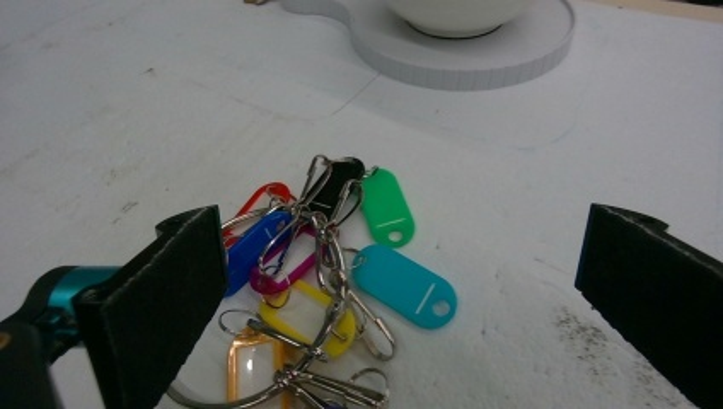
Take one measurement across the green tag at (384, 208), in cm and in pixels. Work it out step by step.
Physical size ~ 2.1 cm
Edges: (366, 216), (405, 200)
Apparent size = sqrt((405 - 366)**2 + (216 - 200)**2) = 42 px
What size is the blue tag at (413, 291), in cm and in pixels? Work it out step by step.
Physical size ~ 4.7 cm
Edges: (357, 255), (453, 316)
Apparent size = sqrt((453 - 357)**2 + (316 - 255)**2) = 114 px
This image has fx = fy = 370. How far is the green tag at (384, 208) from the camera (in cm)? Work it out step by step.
Depth = focal length * physical size / apparent size = 370 * 2.1 / 42 = 18.5 cm
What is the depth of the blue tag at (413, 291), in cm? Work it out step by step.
Depth = focal length * physical size / apparent size = 370 * 4.7 / 114 = 15.3 cm
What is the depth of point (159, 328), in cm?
6.4
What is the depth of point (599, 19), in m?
0.290
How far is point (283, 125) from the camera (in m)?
0.234
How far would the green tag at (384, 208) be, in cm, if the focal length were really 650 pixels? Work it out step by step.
Depth = focal length * physical size / apparent size = 650 * 2.1 / 42 = 32.5 cm
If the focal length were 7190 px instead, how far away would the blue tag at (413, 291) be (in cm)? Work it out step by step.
Depth = focal length * physical size / apparent size = 7190 * 4.7 / 114 = 296.4 cm
